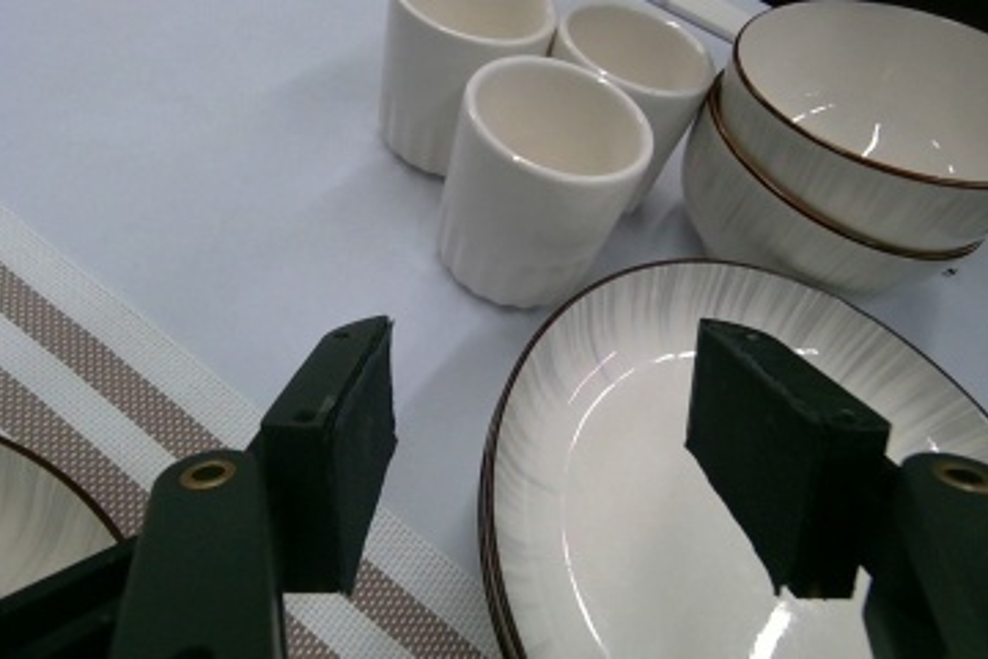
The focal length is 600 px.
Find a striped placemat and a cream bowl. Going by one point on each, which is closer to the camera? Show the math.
Striped placemat: pixel (39, 363), depth ≈ 17.7 cm
Cream bowl: pixel (758, 229), depth ≈ 21.2 cm
Compare the depths: 17.7 < 21.2
Closer to the camera: striped placemat
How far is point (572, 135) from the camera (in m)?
0.219
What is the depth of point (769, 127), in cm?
19.4
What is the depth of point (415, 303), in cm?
22.0
